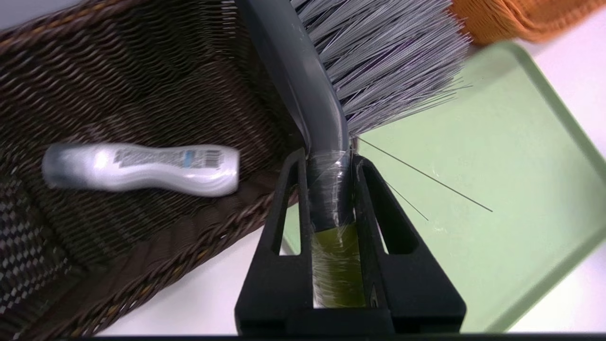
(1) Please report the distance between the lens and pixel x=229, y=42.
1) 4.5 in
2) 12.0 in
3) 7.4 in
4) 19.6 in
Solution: 2) 12.0 in
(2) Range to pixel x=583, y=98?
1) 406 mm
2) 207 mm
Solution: 1) 406 mm
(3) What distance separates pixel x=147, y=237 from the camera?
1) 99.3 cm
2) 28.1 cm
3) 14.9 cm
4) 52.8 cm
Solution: 2) 28.1 cm
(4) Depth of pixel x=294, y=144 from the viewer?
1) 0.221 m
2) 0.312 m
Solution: 2) 0.312 m
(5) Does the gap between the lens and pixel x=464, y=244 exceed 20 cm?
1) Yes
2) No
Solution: 1) Yes
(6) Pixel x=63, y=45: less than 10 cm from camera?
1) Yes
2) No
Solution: 2) No
